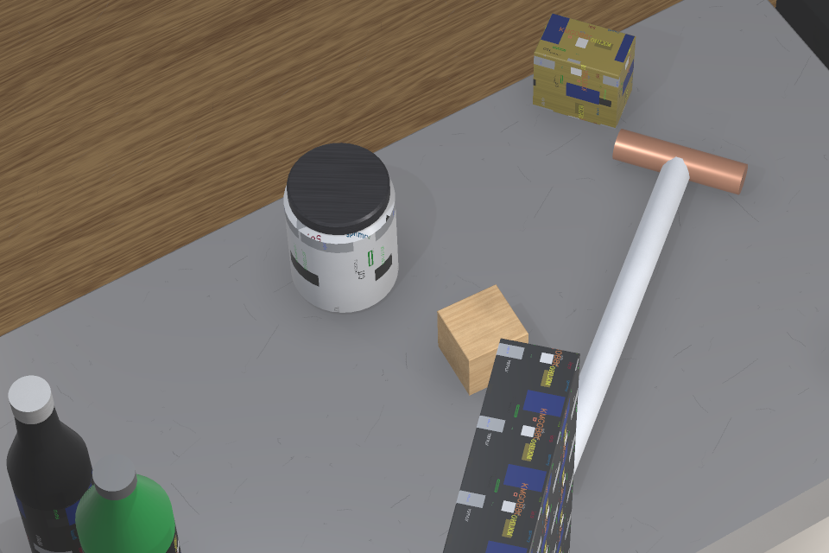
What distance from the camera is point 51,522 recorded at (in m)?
2.006

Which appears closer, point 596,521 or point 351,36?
point 596,521

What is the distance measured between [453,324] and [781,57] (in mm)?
420

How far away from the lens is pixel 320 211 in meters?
2.120

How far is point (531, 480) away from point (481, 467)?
0.034 metres

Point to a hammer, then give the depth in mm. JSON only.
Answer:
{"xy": [643, 255], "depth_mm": 2211}

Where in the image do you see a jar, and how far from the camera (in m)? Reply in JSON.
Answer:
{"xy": [341, 227], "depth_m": 2.115}

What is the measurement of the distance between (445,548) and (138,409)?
1.623 ft

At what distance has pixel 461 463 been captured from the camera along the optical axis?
213.7 centimetres

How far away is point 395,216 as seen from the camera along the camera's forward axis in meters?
2.162

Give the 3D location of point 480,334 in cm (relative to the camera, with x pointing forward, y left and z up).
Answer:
(213.9, -5.2, -4.6)

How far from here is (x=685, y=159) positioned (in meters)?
2.263

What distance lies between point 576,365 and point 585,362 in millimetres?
346

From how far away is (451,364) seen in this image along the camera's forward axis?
2182 millimetres

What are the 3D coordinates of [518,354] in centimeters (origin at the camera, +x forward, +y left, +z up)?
(182.3, -7.0, -5.2)

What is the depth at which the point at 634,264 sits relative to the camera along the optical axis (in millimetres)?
2206

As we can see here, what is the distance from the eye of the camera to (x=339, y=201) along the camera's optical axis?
2125 mm

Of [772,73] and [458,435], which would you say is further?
[772,73]

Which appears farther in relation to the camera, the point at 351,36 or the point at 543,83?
the point at 351,36
